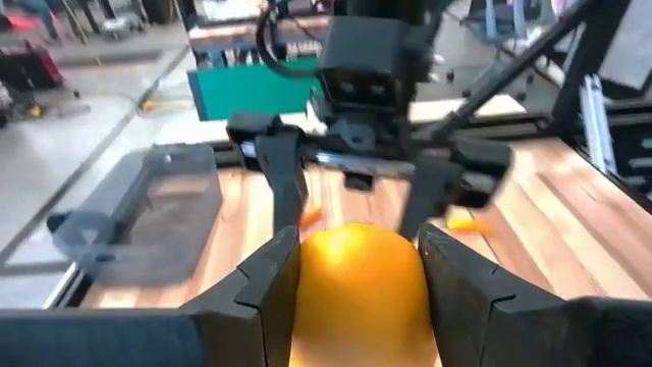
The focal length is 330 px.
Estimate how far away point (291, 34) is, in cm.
141.5
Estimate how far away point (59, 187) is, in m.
2.114
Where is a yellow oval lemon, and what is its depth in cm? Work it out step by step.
Location: (363, 326)
Opposite edges: (297, 295), (427, 295)
Span in the image = 427 - 297 = 130 px
Actual span ≈ 3.5 cm
Distance = focal length · actual span / span in the image = 330 · 3.5 / 130 = 8.9 cm
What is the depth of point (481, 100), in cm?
52.7
